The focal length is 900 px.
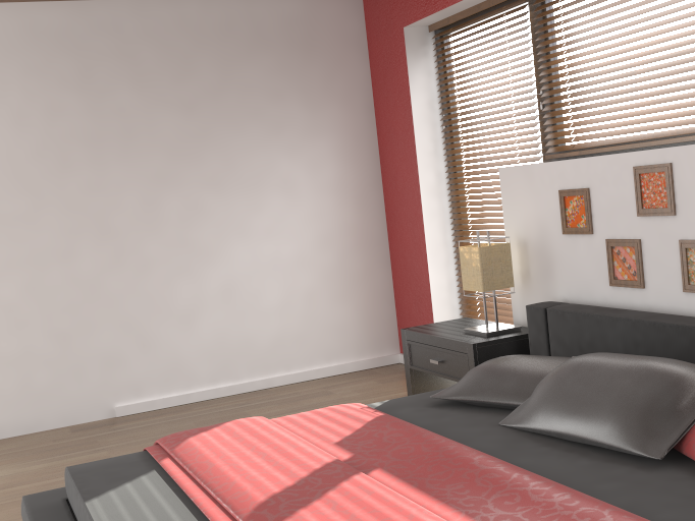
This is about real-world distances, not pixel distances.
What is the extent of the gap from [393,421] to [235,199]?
8.70 ft

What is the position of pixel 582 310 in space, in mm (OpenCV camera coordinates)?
(974, 210, 3815)

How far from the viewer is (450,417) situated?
3.32 m

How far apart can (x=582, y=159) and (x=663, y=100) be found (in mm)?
402

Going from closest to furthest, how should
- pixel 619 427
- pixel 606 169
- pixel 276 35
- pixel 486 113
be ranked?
1. pixel 619 427
2. pixel 606 169
3. pixel 486 113
4. pixel 276 35

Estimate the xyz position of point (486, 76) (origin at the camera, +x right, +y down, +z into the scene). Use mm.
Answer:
(758, -1006, 4996)

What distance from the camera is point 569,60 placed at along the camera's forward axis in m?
4.35

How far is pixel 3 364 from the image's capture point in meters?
5.00

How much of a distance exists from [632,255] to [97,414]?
315 centimetres

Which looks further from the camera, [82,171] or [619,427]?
[82,171]

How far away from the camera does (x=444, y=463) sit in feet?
8.81

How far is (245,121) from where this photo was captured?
5547 mm

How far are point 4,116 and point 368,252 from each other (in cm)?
239

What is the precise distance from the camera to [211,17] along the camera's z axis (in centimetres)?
544

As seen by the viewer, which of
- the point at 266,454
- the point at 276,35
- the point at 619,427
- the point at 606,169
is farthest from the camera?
the point at 276,35

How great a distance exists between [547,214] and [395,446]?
5.62 ft

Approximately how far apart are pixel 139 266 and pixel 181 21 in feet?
4.87

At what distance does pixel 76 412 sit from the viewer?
518 cm

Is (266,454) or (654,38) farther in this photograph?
(654,38)

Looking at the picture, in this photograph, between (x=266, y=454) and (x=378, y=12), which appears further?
(x=378, y=12)

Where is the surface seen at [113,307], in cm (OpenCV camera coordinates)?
(-138, 28, 525)

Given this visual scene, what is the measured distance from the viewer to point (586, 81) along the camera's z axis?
431cm

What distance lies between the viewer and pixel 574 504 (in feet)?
7.32
